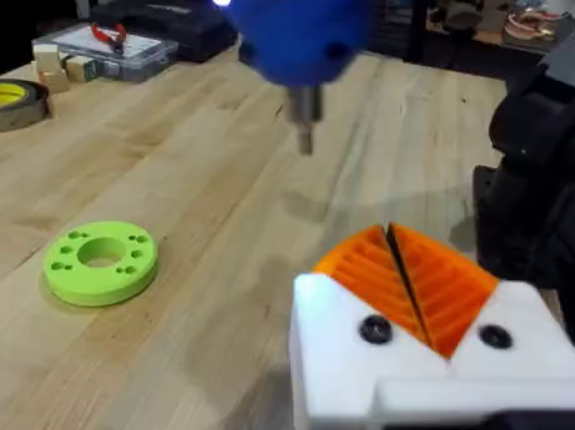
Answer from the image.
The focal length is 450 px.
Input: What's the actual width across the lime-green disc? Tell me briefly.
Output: Best guess: 0.086 m.
